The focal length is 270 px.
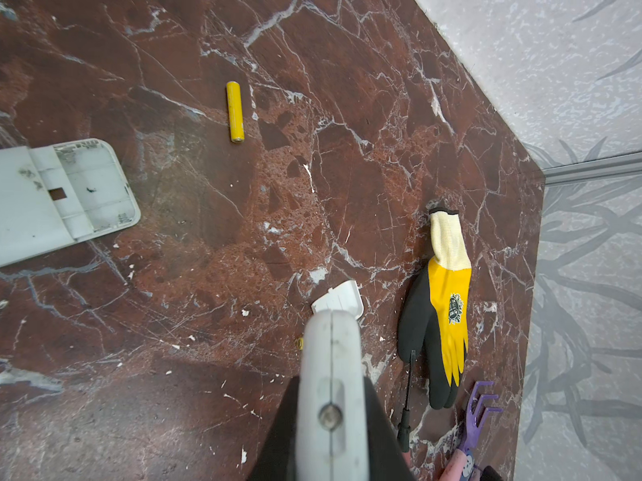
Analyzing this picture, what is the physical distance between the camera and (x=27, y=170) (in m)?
0.155

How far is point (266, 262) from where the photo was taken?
24.5cm

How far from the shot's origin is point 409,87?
1.157 ft

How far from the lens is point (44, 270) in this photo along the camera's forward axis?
6.76 inches

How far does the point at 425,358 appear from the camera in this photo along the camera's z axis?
14.51 inches

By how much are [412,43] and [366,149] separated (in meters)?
0.173

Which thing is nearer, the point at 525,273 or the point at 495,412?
the point at 495,412

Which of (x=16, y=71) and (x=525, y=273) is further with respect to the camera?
(x=525, y=273)

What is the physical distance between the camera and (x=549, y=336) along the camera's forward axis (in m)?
0.576

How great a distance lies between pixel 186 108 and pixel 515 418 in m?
0.729

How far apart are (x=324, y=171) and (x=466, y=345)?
12.25 inches

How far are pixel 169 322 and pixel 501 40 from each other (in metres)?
0.569

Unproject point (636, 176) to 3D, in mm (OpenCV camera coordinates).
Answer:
(666, -126, 535)

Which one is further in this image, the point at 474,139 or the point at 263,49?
the point at 474,139

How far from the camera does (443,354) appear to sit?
33.6 centimetres

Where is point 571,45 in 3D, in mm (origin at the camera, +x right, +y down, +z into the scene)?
(381, -277, 390)

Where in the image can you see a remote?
(7, 210)

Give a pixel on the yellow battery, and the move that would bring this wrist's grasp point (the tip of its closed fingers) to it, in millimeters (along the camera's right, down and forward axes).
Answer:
(235, 111), offset (-73, -148, 129)

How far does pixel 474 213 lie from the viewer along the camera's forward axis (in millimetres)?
444
